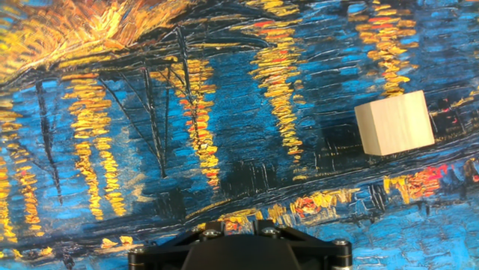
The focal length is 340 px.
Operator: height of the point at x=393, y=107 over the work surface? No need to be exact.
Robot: Around 58 mm.
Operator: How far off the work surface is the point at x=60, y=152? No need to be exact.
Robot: Around 0 mm.
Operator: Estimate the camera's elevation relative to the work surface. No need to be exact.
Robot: Around 438 mm.
